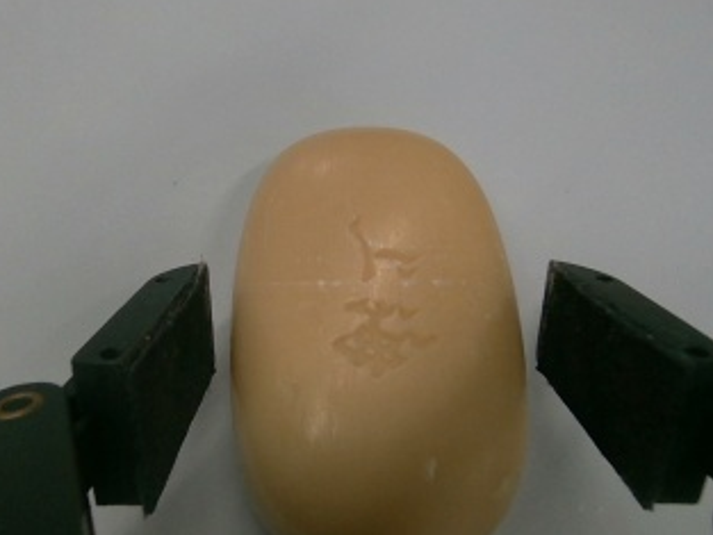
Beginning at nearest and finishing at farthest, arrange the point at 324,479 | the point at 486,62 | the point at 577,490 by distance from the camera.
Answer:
the point at 324,479 → the point at 577,490 → the point at 486,62

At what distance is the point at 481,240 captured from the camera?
0.342 feet

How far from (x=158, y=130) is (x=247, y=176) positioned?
0.098ft

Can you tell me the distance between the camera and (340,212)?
0.338 feet

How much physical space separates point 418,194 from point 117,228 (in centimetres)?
7.6

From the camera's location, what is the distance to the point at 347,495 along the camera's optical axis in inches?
3.30

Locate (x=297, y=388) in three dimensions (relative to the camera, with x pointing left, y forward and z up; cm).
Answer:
(1.1, 8.9, -2.2)

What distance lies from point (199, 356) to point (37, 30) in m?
0.130

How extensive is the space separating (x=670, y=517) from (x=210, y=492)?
0.090 meters

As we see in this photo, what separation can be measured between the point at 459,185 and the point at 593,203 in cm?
4.8

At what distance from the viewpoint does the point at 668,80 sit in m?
0.154

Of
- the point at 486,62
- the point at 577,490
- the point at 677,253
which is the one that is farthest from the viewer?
the point at 486,62

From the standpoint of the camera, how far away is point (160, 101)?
0.139 m

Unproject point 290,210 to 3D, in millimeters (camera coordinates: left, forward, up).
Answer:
(14, 104, 12)

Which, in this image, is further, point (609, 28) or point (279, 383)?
point (609, 28)

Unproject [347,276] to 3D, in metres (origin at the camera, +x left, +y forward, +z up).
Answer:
(0.002, 0.097, -0.002)

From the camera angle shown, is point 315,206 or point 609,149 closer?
point 315,206

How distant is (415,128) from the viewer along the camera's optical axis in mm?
141

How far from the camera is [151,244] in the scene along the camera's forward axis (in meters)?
0.121

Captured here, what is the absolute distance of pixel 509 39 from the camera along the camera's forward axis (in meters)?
0.157

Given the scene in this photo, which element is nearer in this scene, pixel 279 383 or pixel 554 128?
pixel 279 383

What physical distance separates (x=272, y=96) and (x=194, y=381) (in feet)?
0.297

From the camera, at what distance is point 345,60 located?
5.88 inches
